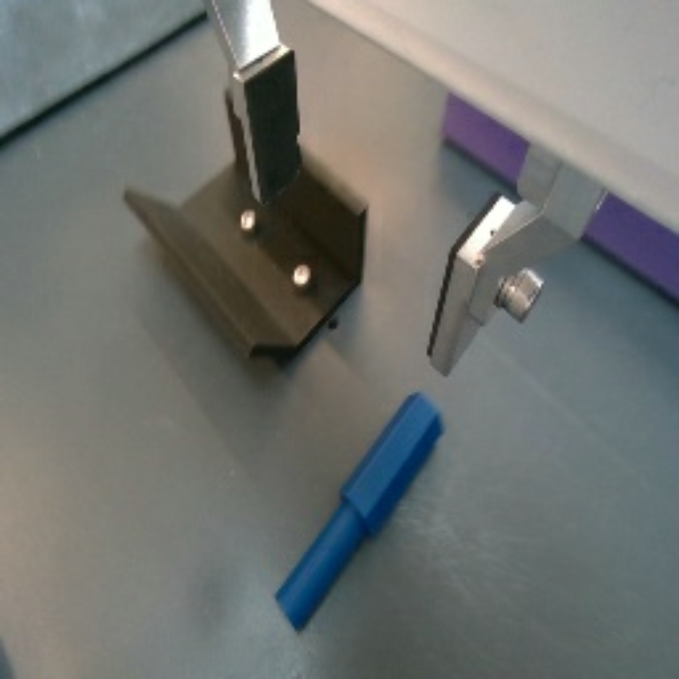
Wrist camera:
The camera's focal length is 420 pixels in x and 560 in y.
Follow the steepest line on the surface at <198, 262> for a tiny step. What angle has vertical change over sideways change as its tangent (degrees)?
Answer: 51
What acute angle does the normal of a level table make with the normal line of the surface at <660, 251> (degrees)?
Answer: 89
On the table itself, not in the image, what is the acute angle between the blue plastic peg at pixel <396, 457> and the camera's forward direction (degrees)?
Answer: 43
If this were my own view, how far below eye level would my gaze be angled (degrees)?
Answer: 58
